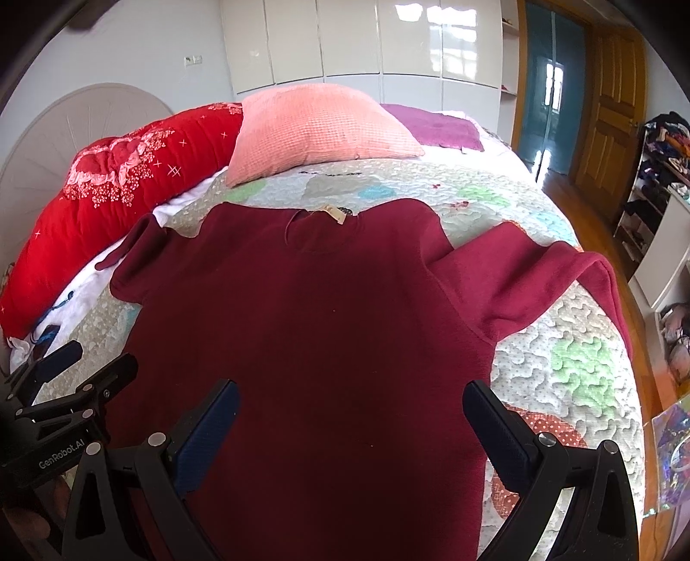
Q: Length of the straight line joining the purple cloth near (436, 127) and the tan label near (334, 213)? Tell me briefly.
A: Close to 56.4 cm.
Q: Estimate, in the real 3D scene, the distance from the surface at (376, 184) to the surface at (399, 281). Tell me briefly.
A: Best guess: 25.3 cm.
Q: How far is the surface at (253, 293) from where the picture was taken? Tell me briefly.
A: Approximately 25.2 cm.
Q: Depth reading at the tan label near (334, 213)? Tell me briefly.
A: About 33.1 cm from the camera.
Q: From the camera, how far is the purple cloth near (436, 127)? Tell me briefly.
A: Depth: 61.8 cm.
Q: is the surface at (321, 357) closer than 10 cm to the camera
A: Nope.
